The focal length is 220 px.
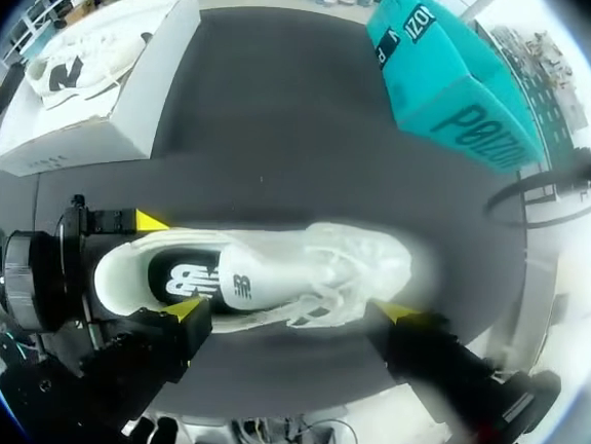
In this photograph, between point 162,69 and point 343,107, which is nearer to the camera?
point 162,69

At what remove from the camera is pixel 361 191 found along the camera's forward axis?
0.261 m

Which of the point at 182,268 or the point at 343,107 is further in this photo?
the point at 343,107

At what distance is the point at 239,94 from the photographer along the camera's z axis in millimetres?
239

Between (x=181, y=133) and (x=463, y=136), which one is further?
(x=463, y=136)

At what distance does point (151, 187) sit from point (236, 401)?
0.959ft

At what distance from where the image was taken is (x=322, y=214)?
248 mm

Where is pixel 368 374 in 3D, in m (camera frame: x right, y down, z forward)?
(0.109, 0.224, 0.249)

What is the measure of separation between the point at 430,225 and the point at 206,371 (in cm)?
37.0

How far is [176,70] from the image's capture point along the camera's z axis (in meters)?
0.222

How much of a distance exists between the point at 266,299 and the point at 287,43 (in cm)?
36.0

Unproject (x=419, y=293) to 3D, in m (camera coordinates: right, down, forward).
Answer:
(0.184, 0.106, 0.272)

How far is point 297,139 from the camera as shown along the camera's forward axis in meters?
0.249

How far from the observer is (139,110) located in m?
0.160

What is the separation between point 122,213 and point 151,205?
2.29 inches

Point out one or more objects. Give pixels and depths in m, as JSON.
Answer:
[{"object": "sneaker", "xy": [277, 270], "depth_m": 0.152}]

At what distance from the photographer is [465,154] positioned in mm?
317

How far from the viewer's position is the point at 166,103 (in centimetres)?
21.7
